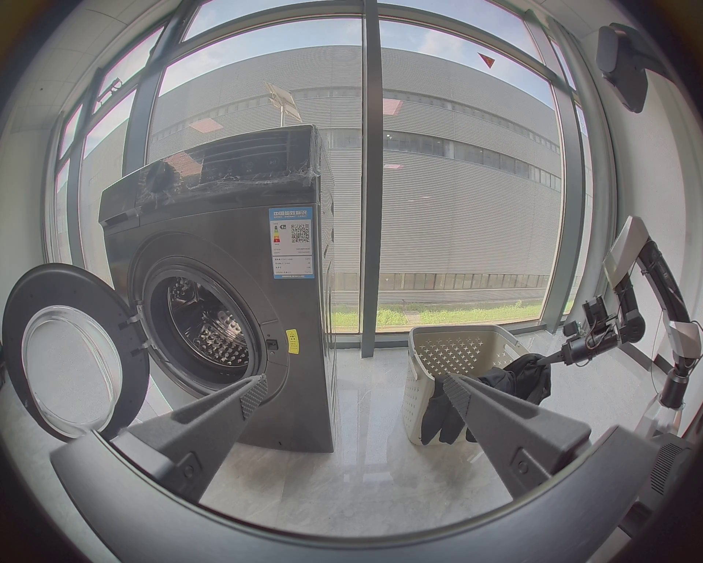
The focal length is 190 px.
Question: How far does the point at <291, 286> lie from the point of view of this shot? Answer in millimeters.
Answer: About 302 mm.

Question: camera-to-point at <413, 319> minus camera-to-point at <330, 428>? Answer in millimeters.
Answer: About 602 mm.

Question: Next, the distance between the point at <413, 319> and the point at <330, 428>. Answer in millimeters.
Answer: About 747 mm.

Question: Depth of the point at <322, 124> from the viewer? Answer in millimeters.
Answer: About 741 mm.

Question: What distance separates the point at <282, 185> from the camera? Answer in millimeters.
Answer: About 248 mm.

Question: From where this photo was taken, how far away is the point at <286, 437>? Answer in millimeters.
Answer: About 447 mm.

